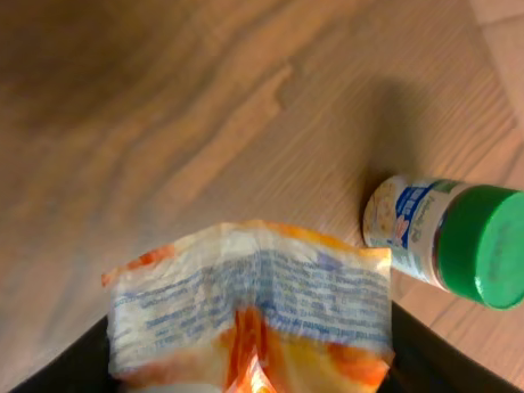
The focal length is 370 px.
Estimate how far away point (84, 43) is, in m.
0.178
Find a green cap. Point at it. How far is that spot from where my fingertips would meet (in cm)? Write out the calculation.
Where the fingertips would meet: pixel (243, 322), depth ≈ 9.5 cm
Green cap: pixel (493, 246), depth ≈ 19.8 cm
Ahead = object depth - fingertip depth = 19.8 - 9.5 = 10.3 cm
Right of the fingertips ≈ 13.5 cm
Down from the fingertips ≈ -0.2 cm
Total distance = √(ahead² + right² + down²) = √(10.3² + 13.5² + (-0.2)²) = 17.0 cm
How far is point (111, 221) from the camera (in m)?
0.193
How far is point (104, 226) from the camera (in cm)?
19.1
